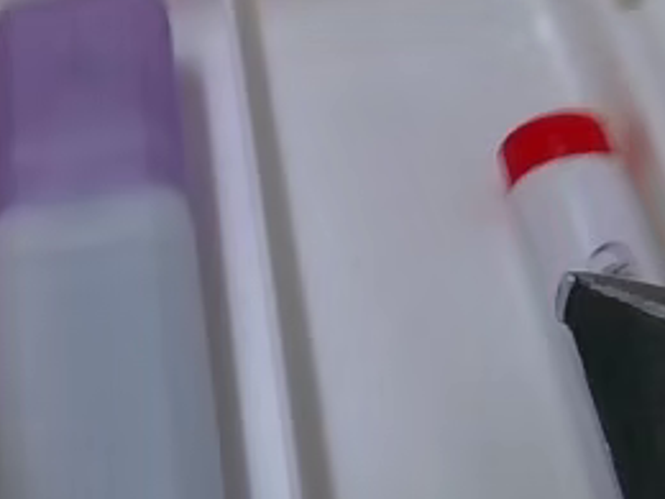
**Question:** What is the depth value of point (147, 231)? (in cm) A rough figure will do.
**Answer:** 15 cm

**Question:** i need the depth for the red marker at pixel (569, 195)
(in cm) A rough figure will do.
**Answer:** 15 cm

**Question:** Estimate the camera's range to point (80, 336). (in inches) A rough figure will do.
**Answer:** 5 in

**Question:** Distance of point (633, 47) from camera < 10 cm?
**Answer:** no

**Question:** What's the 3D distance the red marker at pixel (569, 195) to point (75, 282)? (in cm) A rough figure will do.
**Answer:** 7 cm

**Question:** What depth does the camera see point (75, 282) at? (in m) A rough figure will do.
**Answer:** 0.14 m

